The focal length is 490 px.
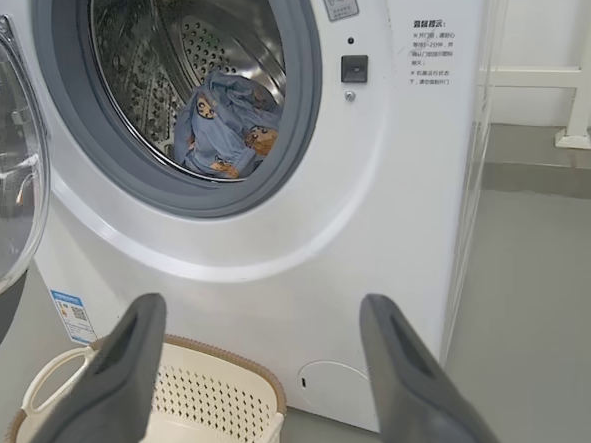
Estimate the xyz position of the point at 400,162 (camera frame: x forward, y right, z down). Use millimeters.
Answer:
(401, 81, -47)

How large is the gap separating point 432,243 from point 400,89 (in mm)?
133

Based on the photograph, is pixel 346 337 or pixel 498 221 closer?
pixel 346 337

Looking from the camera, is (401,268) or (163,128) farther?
(163,128)

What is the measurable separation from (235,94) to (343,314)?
288mm

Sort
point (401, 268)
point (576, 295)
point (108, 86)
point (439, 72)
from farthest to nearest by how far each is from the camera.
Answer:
point (576, 295)
point (108, 86)
point (401, 268)
point (439, 72)

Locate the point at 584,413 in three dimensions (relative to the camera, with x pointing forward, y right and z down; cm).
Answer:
(61.6, 34.3, 23.0)

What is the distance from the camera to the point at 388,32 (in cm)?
36.5

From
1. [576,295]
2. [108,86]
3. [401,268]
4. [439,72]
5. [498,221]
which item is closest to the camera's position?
[439,72]

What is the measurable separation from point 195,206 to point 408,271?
0.23 meters

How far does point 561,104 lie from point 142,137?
947 mm

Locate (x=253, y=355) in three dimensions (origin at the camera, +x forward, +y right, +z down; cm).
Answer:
(59.7, -5.3, 16.3)

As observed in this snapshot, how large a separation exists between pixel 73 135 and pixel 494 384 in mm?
608

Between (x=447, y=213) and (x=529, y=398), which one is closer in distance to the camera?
(x=447, y=213)

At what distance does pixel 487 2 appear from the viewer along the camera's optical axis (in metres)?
0.33

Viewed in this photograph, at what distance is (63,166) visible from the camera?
56.7 cm

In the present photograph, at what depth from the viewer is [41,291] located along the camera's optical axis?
35.90 inches

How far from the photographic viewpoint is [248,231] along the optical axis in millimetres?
520

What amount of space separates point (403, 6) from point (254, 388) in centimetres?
41.3

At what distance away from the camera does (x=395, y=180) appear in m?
0.41

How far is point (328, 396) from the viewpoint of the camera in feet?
1.92

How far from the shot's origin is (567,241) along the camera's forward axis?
928mm

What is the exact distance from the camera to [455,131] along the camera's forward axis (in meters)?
0.37
